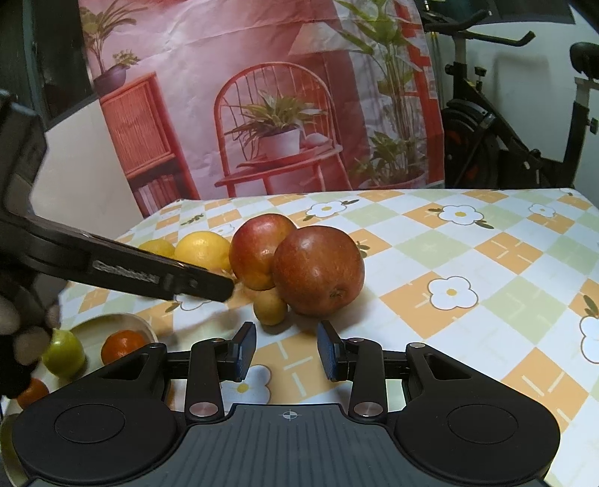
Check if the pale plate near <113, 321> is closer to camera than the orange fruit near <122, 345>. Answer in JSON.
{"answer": false}
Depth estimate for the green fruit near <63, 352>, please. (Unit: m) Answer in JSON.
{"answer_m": 0.179}
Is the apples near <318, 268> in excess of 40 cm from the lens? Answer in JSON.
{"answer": false}
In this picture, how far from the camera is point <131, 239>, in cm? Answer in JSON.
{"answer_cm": 50.5}
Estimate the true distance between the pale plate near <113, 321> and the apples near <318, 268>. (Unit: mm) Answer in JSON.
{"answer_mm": 197}
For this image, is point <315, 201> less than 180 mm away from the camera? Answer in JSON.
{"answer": false}
